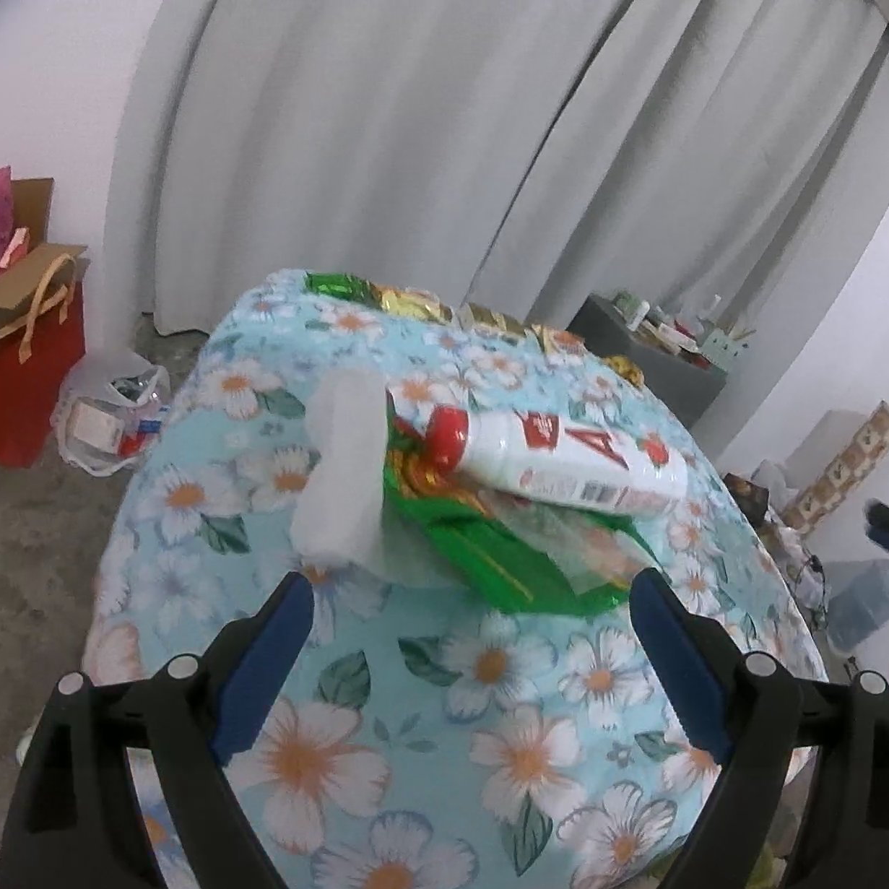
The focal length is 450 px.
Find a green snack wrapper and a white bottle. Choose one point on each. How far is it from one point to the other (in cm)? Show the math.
Green snack wrapper: pixel (352, 288), depth ≈ 47.0 cm
White bottle: pixel (544, 458), depth ≈ 27.5 cm
Offset across the image ≈ 26.9 cm
Depth offset = 47.0 - 27.5 = 19.5 cm
Straight-line distance = √(offset across the image² + depth offset²) = √(26.9² + 19.5²) = 33.2 cm
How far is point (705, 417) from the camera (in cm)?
164.2
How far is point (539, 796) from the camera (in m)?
0.167
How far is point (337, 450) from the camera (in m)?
0.214
